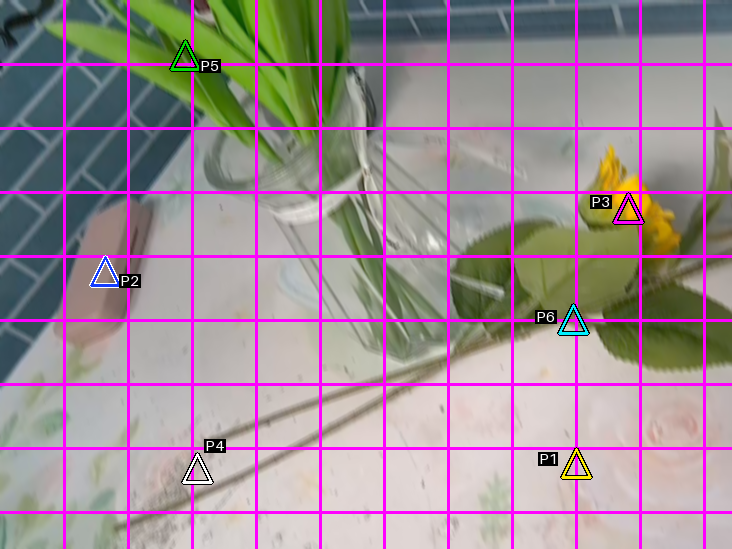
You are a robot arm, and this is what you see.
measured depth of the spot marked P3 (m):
0.34
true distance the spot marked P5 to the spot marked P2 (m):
0.38
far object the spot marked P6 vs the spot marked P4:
spot marked P4
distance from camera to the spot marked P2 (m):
0.68
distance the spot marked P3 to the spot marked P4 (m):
0.37
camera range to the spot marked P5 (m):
0.36
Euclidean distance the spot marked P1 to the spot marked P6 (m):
0.09
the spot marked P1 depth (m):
0.34
